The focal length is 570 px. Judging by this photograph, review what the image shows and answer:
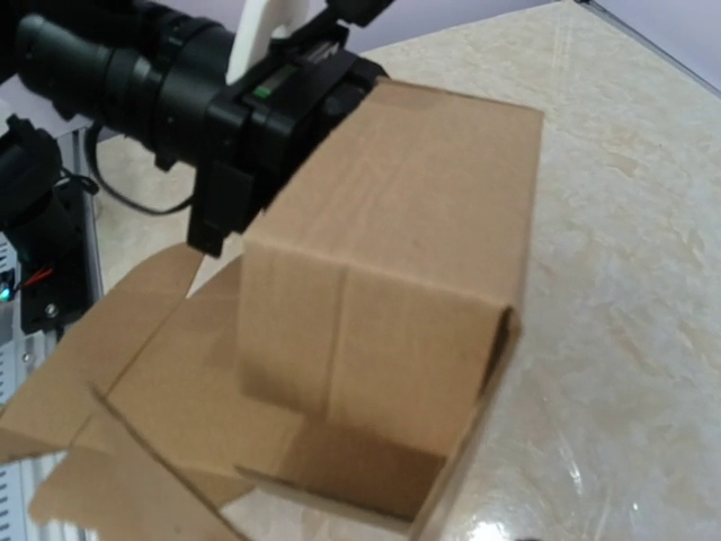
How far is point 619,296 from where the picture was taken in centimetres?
43.9

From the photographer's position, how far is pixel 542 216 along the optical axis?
0.503 meters

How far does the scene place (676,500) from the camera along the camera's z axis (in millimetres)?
332

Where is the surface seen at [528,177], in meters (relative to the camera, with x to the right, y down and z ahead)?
(0.046, -0.024, 0.146)

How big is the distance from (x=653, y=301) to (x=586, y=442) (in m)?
0.140

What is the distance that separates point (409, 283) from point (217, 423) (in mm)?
132

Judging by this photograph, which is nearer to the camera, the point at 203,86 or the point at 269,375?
the point at 269,375

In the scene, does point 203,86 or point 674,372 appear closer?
point 203,86

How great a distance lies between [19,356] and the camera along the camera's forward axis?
0.458 meters

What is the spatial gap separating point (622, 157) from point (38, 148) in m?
0.544

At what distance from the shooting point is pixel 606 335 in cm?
41.9

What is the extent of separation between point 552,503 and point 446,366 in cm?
28.7

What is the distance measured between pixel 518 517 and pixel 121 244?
0.428 meters

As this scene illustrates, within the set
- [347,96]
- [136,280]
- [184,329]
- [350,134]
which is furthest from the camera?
[136,280]

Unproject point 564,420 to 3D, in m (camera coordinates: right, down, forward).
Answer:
(0.146, 0.104, 0.380)

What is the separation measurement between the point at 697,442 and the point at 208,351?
0.332m

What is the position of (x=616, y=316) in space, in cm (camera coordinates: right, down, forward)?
(20.6, 3.6, 42.8)

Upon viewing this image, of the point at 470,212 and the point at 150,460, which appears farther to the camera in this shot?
the point at 150,460

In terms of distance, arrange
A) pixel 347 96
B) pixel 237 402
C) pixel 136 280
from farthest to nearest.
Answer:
1. pixel 136 280
2. pixel 237 402
3. pixel 347 96

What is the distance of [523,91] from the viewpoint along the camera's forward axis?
629mm

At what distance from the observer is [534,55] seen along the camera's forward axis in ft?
2.220

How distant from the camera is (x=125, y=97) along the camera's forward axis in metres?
0.201

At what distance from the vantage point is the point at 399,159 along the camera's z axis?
148 mm
